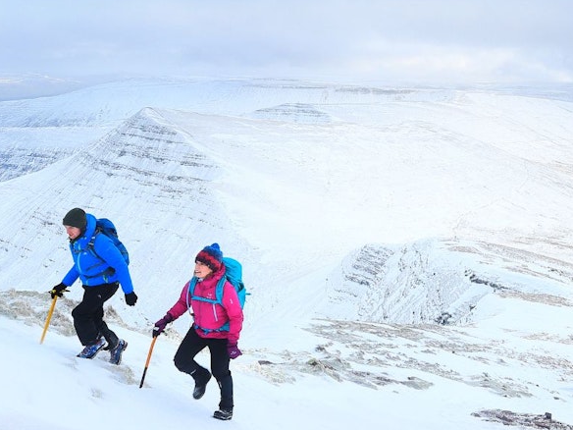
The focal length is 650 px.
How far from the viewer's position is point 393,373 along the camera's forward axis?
1481 centimetres

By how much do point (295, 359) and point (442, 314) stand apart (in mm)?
18710

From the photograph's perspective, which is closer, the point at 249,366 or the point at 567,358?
the point at 249,366

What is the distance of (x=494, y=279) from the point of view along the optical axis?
3293 centimetres

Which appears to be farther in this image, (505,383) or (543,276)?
(543,276)

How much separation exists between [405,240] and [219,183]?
27423 mm

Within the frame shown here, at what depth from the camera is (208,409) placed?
876 centimetres

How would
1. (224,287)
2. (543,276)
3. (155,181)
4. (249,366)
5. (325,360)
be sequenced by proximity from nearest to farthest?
(224,287), (249,366), (325,360), (543,276), (155,181)

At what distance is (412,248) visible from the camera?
43.2 m

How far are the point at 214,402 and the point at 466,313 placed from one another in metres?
21.9

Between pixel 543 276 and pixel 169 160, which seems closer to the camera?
pixel 543 276

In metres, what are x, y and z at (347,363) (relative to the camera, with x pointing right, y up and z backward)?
(1.48, -3.46, -15.31)

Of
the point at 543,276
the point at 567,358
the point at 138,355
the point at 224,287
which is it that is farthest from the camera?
the point at 543,276

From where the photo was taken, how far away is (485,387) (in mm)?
14204

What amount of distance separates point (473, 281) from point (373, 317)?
7.53m

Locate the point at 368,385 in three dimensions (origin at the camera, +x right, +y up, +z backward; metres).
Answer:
(1.72, -3.49, -13.44)

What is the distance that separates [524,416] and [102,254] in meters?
8.09

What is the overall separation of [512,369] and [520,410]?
4.00 m

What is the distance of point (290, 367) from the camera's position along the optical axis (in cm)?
1374

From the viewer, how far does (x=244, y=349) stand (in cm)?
1628

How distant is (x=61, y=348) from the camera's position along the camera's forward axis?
9.36 m

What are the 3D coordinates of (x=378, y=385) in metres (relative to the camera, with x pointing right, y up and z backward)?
(1.94, -3.54, -13.58)

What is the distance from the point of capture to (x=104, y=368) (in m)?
8.96
